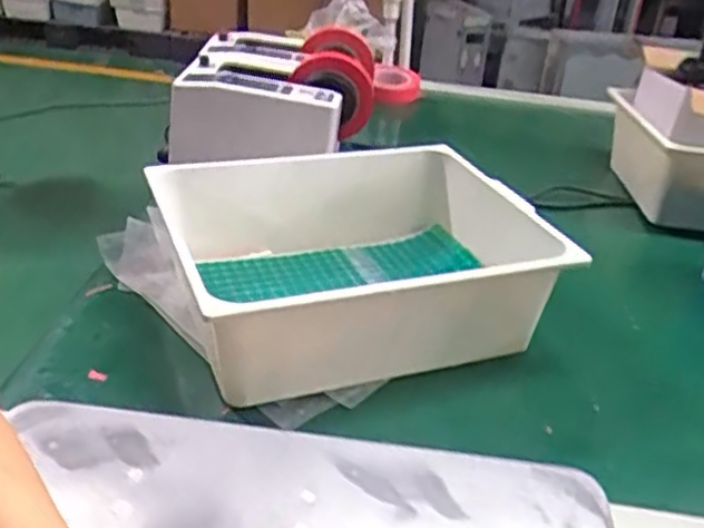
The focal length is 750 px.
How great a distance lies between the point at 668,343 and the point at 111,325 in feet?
1.853

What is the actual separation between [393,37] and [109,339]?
89.5 cm

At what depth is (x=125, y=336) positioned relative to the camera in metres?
0.721

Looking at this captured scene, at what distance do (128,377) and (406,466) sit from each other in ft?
1.142

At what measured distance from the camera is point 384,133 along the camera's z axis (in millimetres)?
1540

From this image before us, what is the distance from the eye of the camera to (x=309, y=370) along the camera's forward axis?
2.023 ft

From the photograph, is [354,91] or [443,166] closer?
[443,166]

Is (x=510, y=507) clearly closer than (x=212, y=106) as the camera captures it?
Yes

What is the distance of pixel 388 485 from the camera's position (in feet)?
1.351

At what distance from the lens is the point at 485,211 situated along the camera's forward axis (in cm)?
82.3

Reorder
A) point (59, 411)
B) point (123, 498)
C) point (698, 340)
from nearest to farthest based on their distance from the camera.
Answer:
1. point (123, 498)
2. point (59, 411)
3. point (698, 340)

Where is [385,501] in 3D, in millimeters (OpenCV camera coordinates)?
(18, 128, 402)

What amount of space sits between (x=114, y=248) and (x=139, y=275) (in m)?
0.050

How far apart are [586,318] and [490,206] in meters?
0.155

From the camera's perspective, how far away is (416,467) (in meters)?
0.425

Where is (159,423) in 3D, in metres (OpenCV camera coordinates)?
(-0.112, 0.093, 0.436)

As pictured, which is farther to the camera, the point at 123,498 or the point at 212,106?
the point at 212,106

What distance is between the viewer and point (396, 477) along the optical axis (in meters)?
0.417

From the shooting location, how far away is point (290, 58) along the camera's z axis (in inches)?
40.75

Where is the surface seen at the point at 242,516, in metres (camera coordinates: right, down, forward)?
(-0.056, 0.129, 0.382)

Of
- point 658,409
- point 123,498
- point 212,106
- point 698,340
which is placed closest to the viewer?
point 123,498

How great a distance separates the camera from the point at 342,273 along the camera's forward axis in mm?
835

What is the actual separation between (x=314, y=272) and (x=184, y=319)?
16.6 centimetres
